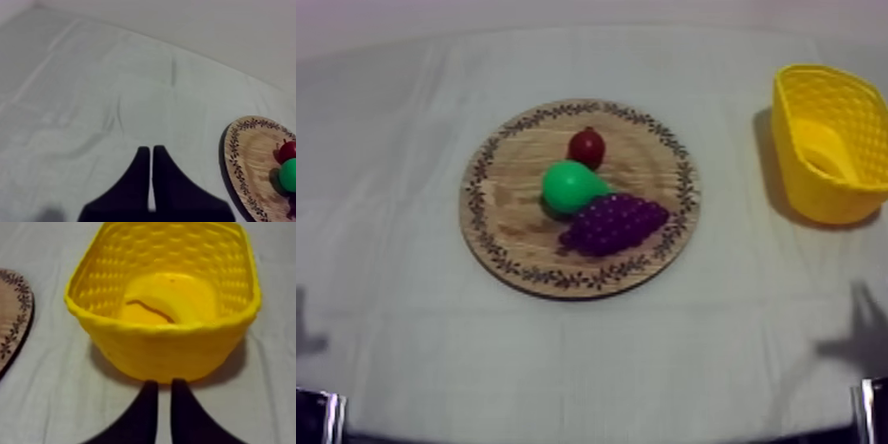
- the yellow basket at column 163, row 348 distance from viewpoint: 0.227 m.
- more distant of point column 165, row 285 / point column 106, row 293: Point column 165, row 285.
- camera proximity the banana at column 166, row 302 vs point column 195, row 329: Point column 195, row 329.
